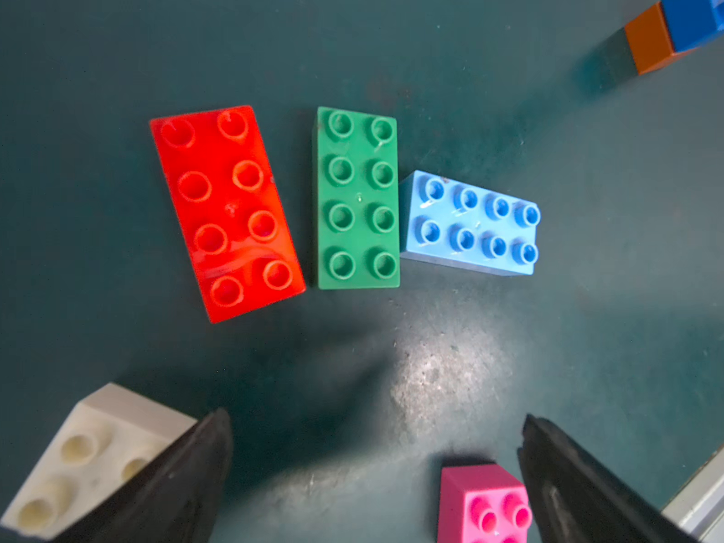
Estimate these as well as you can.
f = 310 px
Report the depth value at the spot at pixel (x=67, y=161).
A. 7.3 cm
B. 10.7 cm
B.
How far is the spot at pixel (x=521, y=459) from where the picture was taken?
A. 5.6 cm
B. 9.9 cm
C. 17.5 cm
B.
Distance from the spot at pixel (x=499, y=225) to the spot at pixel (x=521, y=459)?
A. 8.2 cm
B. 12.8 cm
A.
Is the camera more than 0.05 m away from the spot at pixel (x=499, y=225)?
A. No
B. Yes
B.
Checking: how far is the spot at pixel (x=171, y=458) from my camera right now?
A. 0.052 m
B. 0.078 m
B.
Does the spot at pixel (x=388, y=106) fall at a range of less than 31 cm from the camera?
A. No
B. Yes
B.
